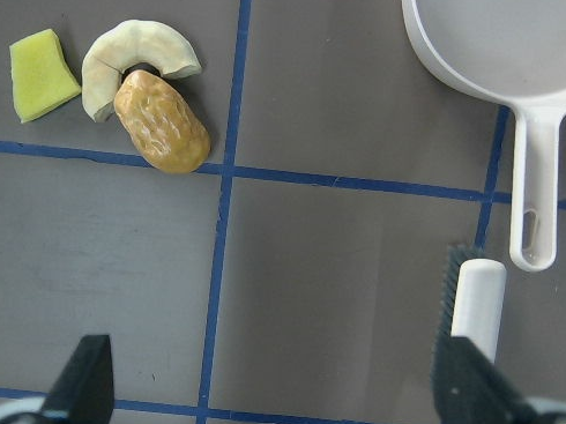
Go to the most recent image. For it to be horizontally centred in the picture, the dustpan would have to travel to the left.
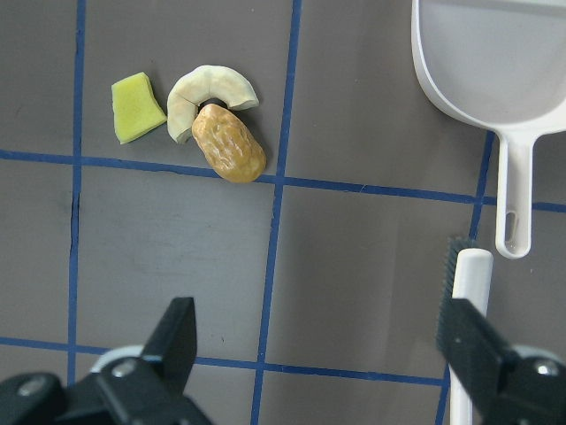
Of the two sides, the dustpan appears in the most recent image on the right.
